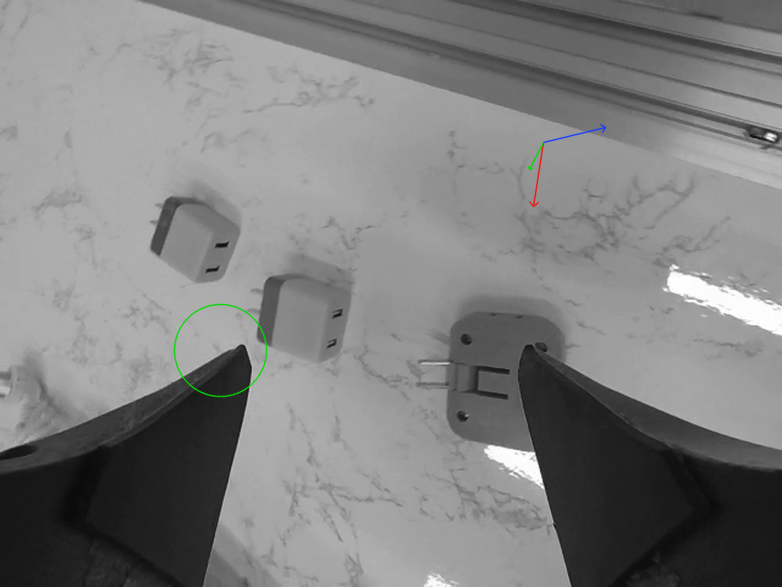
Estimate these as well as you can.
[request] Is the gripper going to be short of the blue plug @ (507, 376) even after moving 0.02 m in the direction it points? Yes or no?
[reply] yes
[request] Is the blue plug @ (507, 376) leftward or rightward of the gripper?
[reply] right
